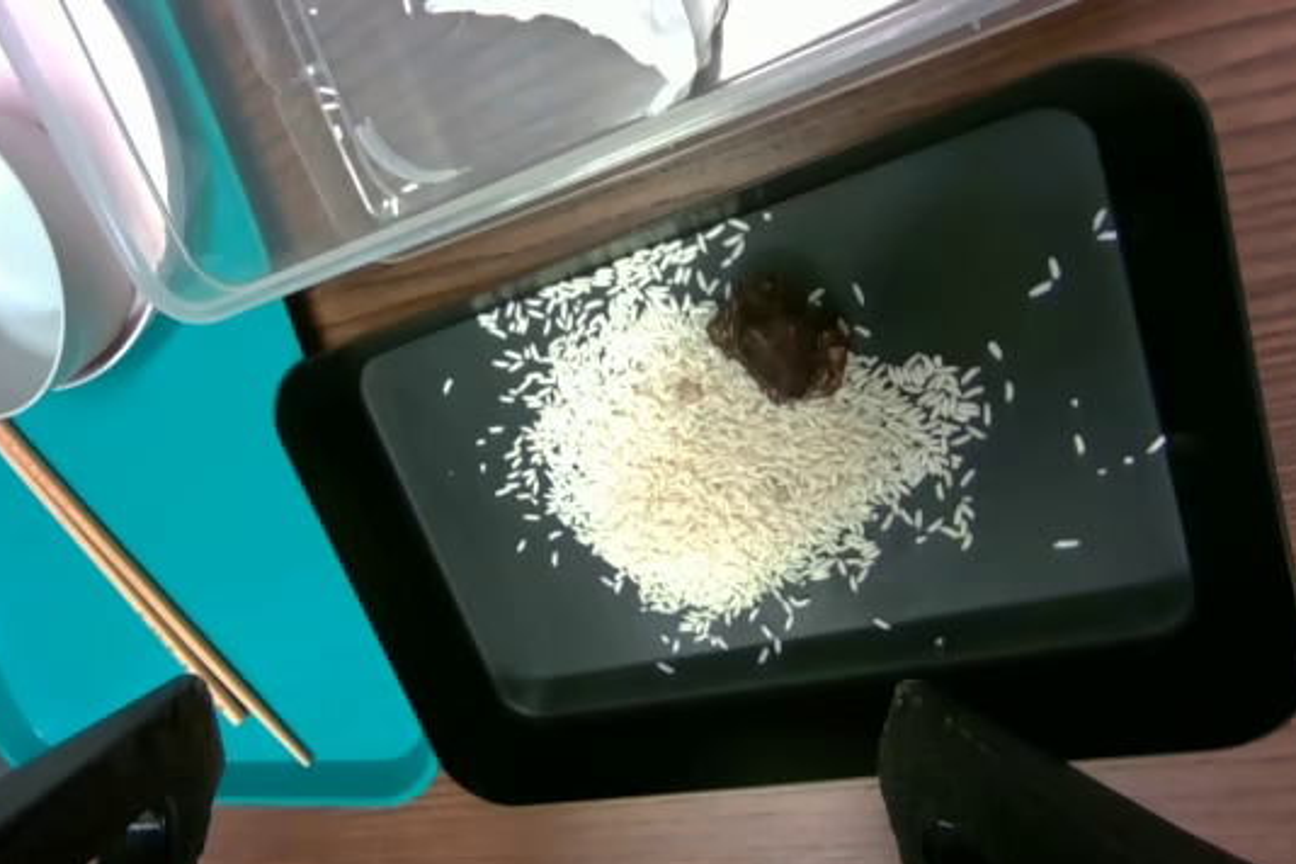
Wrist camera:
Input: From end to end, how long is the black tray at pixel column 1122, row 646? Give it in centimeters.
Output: 27.1 centimetres
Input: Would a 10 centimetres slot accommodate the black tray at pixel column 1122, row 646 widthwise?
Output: no
